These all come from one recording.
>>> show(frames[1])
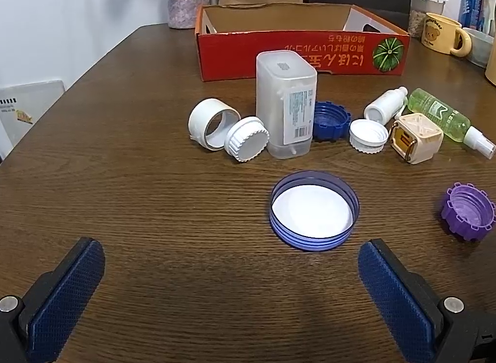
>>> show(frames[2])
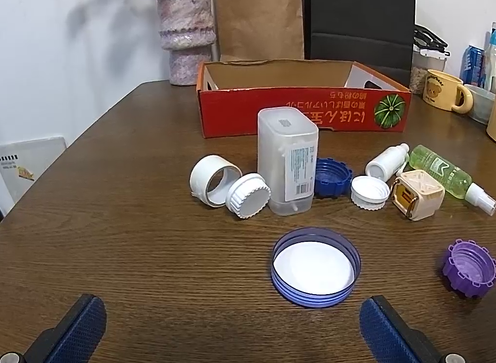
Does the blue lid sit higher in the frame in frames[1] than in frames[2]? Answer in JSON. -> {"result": "yes"}
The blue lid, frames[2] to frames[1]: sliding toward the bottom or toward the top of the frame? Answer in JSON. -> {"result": "toward the top"}
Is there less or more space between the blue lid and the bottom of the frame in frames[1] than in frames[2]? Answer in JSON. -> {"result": "more"}
